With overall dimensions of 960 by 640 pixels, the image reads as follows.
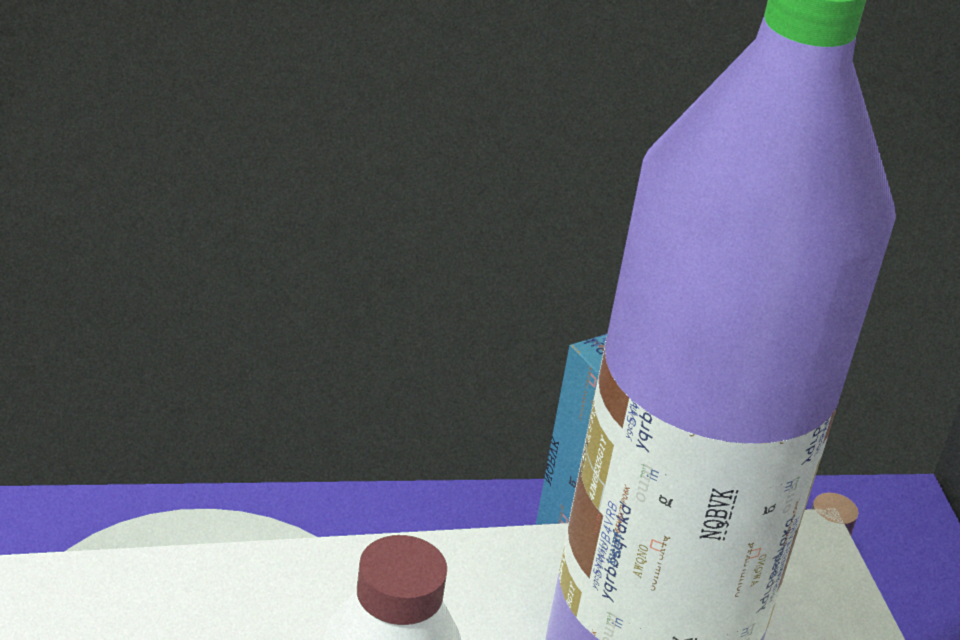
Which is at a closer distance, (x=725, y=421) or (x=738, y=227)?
(x=738, y=227)

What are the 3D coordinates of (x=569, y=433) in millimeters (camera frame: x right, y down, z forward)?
(50, 63, 969)

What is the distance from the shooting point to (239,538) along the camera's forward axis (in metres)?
1.03

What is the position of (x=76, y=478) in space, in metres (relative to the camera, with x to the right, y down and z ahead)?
(-0.458, 0.180, 1.977)

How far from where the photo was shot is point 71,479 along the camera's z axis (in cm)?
197.5

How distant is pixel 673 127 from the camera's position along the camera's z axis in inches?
23.37

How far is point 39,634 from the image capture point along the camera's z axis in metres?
0.70

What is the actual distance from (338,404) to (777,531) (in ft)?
4.98

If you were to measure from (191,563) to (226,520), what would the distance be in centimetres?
29.5

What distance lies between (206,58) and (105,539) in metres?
1.87

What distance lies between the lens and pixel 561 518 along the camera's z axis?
1.00 metres

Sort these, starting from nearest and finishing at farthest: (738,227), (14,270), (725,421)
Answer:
(738,227)
(725,421)
(14,270)

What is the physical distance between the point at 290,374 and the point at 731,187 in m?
1.64

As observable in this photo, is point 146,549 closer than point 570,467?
Yes

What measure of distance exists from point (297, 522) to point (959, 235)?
179.1 cm

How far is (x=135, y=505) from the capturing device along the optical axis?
3.479 ft

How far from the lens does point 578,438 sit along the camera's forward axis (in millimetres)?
962

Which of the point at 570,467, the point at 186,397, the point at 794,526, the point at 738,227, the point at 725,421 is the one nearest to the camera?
the point at 738,227

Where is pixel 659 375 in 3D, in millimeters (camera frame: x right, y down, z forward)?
(62, 19, 605)

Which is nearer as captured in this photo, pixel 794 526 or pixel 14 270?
pixel 794 526

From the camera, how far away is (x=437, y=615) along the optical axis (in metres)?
0.60

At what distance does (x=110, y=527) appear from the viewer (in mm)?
1020

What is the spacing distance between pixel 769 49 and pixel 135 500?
623 millimetres
